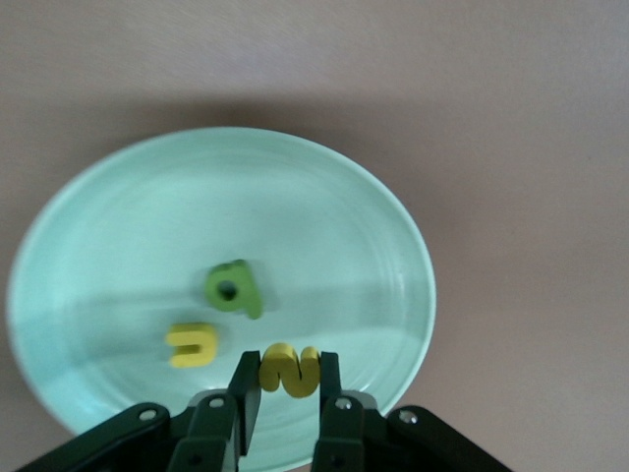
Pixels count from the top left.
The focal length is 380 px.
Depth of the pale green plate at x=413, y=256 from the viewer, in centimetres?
Roughly 19.1 centimetres from the viewpoint.
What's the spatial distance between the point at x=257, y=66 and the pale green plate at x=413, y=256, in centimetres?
The distance is about 11.6 centimetres.
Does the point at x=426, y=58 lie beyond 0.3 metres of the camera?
no
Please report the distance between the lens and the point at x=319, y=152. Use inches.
Looks like 6.5 inches.
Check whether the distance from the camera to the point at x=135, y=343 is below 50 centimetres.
yes
